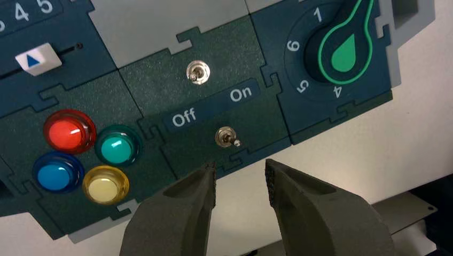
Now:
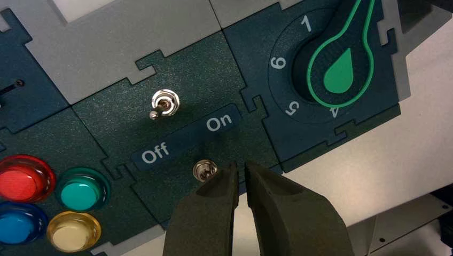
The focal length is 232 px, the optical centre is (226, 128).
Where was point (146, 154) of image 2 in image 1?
[176, 118]
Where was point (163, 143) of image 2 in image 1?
[191, 109]
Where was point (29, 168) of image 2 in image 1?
[75, 122]
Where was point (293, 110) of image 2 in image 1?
[303, 88]
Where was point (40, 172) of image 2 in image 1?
[85, 126]
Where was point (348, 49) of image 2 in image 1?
[352, 35]
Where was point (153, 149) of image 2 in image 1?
[183, 113]
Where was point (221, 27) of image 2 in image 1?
[249, 12]
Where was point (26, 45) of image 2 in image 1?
[89, 13]
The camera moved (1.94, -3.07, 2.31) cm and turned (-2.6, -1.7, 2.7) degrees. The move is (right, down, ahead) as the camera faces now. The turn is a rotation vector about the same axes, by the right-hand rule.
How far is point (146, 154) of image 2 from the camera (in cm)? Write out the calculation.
Match in image 1: (176, 118)
Lens distortion: small
With the camera's turn undone = (176, 118) rotated by (2.6, 1.7, -2.7) degrees = (182, 110)
Shift in y = 110 - 154 = -44 px
Pixels from centre = 110 - 128 = -18 px
Depth = (focal length × move down - pixels from centre × move ahead) / shift = (232 × (-3.07) - (-18) × 2.31) / (-44) = (-712.24 - (-41.58)) / (-44) = -670.66 / (-44) = 15.2 cm
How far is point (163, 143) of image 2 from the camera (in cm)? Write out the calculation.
Match in image 1: (191, 109)
Lens distortion: small
With the camera's turn undone = (191, 109) rotated by (2.6, 1.7, -2.7) degrees = (197, 100)
Shift in y = 100 - 143 = -43 px
Pixels from centre = 100 - 128 = -28 px
Depth = (focal length × move down - pixels from centre × move ahead) / shift = (232 × (-3.07) - (-28) × 2.31) / (-43) = (-712.24 - (-64.68)) / (-43) = -647.56 / (-43) = 15.1 cm
